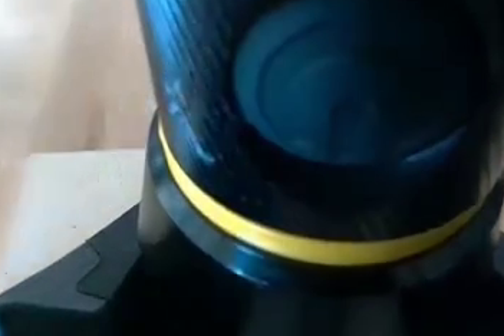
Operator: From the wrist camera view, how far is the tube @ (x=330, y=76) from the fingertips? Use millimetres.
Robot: Roughly 66mm
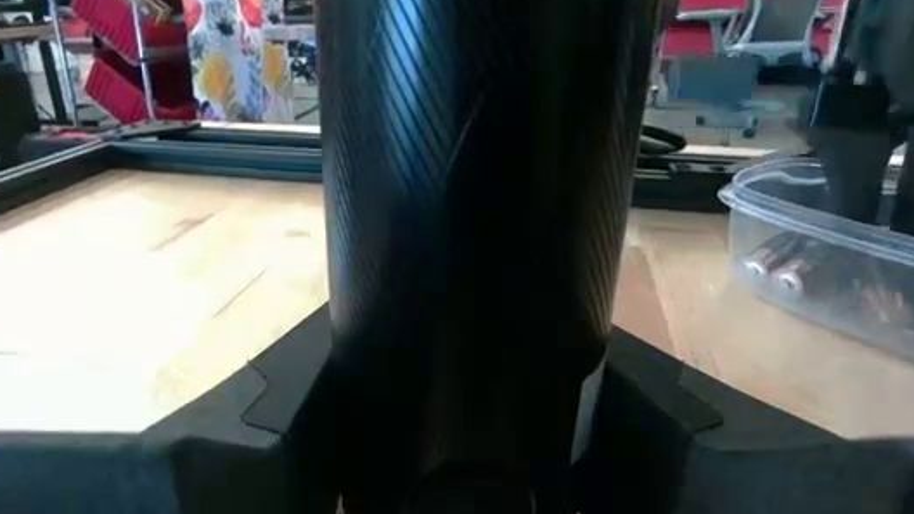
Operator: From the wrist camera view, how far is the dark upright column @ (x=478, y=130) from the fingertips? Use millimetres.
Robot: Roughly 58mm
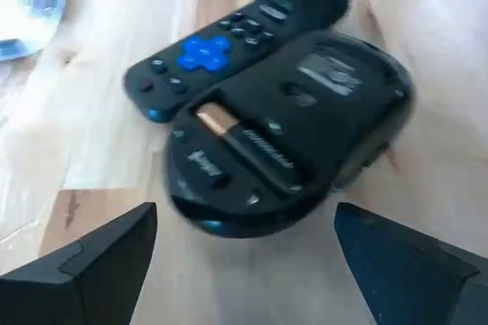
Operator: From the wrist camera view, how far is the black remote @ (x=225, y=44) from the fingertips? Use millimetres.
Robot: Roughly 95mm
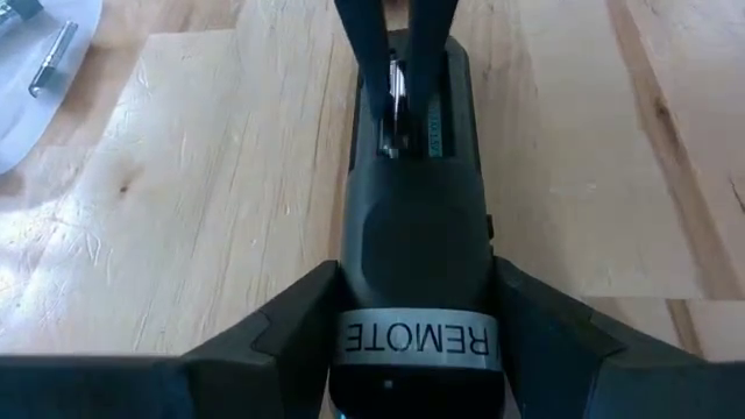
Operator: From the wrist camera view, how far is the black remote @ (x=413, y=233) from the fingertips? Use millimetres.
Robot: Roughly 20mm
